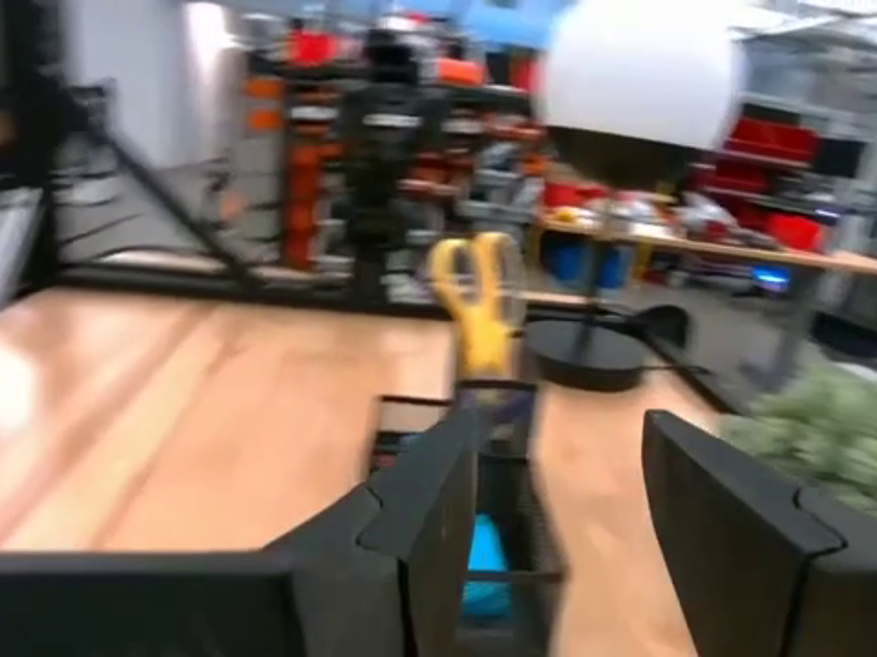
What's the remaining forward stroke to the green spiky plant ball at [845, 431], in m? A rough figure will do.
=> 0.16 m ahead.
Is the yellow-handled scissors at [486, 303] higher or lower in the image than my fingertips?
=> In the image, the yellow-handled scissors at [486, 303] appears higher than the fingertips.
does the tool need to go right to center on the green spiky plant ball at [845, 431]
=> Yes
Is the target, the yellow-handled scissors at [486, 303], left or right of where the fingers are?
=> It's left for the yellow-handled scissors at [486, 303].
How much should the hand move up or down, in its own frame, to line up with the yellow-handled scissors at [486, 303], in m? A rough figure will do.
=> Shift 0.06 m down.
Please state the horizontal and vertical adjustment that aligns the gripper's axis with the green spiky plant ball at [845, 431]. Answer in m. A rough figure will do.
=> It's 0.16 m right and 0.09 m down.
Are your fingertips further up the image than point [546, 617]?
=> Yes.
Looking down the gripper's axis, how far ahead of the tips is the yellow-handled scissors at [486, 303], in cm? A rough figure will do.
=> 28 cm ahead.
